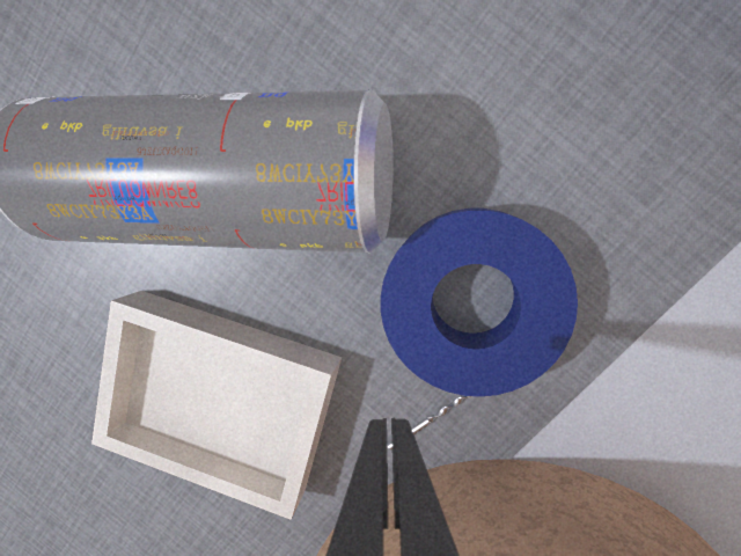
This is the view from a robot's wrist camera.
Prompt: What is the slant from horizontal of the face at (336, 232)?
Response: 43 deg

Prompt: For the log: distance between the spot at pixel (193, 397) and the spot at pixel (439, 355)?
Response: 5 in

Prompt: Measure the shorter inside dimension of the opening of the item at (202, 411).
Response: 2 in

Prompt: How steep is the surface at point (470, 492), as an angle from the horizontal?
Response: 84 deg

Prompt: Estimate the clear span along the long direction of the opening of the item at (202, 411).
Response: 3 in

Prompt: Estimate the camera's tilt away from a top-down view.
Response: 15 deg

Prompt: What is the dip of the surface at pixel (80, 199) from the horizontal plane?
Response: 21 deg

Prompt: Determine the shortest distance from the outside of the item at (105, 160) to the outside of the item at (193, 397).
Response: 1 in

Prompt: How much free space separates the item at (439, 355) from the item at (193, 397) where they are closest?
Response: 1 in

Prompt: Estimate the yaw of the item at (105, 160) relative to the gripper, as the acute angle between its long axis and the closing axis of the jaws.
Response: 3 deg

